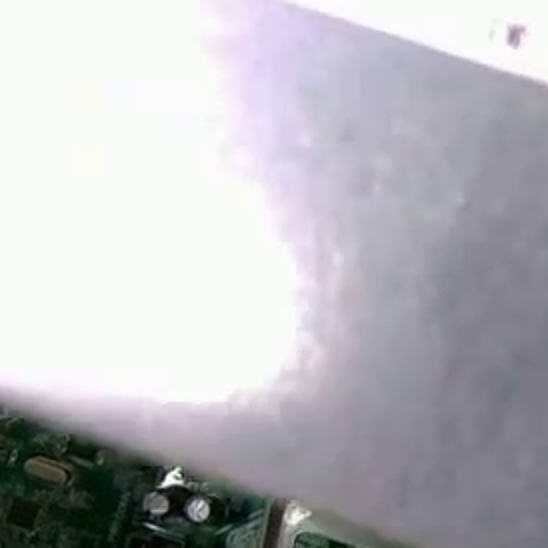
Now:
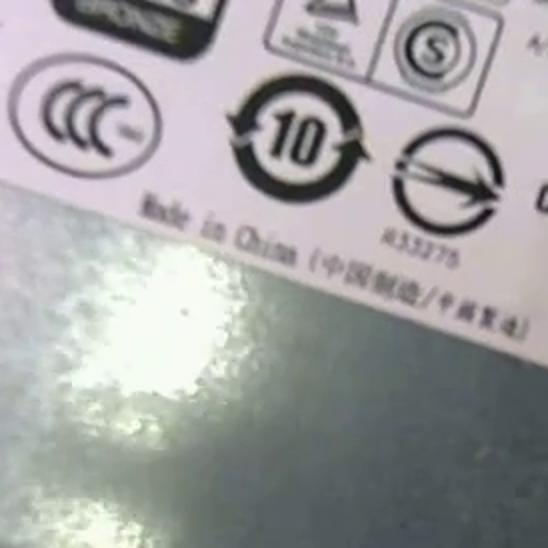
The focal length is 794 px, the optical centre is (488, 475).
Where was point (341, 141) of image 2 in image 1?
out of view
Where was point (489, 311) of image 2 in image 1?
out of view
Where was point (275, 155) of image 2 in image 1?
out of view
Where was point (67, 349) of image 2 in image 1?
out of view
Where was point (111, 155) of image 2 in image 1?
out of view
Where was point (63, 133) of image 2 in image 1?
out of view
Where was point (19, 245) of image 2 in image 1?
out of view
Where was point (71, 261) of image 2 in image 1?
out of view
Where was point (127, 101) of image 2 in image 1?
out of view
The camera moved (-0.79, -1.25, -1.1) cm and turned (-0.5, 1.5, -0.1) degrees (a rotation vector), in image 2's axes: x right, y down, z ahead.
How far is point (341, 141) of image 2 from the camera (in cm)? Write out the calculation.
Same point in image 1: out of view, so can't triangulate
Estimated depth ≈ 4.2 cm
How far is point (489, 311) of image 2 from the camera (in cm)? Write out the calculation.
Same point in image 1: out of view, so can't triangulate
Estimated depth ≈ 4.2 cm
